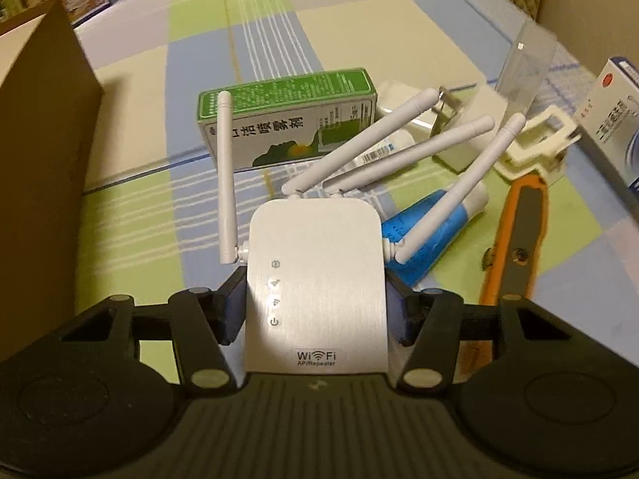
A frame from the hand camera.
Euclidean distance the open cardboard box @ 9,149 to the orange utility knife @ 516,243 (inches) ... 12
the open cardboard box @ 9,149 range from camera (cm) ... 15
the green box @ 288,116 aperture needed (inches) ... 2
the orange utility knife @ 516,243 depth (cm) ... 20
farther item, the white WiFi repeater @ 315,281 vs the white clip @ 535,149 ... white clip
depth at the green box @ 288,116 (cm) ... 22
